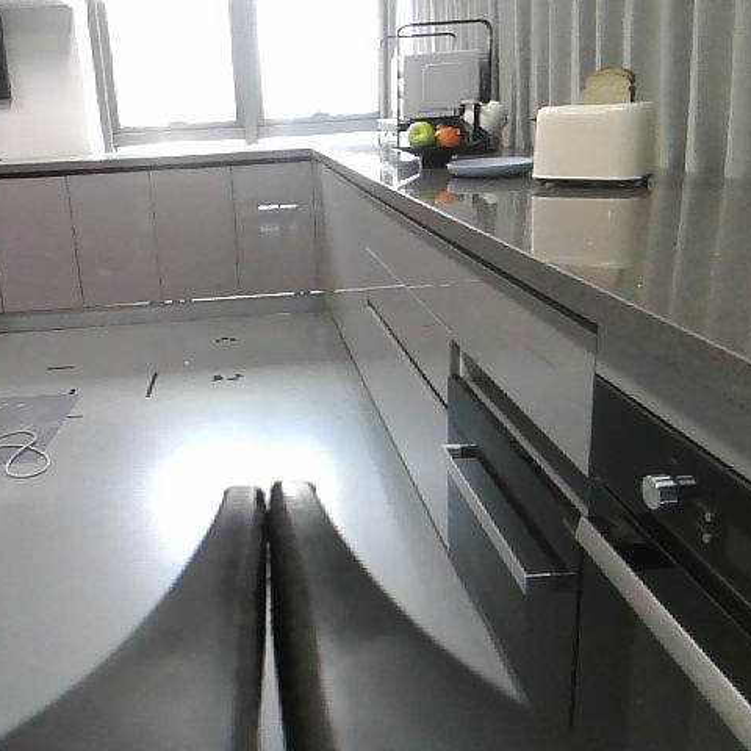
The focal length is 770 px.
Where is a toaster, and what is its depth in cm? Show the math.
Position in the image: (584, 141)
Opposite edges: (593, 105), (593, 182)
Size in the image = 182 − 105 = 77 px
Physical size ≈ 14.6 cm
Depth = focal length × physical size ÷ size in the image = 770 × 14.6 ÷ 77 = 146.0 cm
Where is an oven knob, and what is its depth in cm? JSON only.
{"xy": [661, 488], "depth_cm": 70.7}
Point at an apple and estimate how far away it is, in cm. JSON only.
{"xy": [420, 132], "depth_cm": 222.4}
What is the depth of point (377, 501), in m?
2.069
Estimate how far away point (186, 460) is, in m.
2.370
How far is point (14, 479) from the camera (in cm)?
230.4
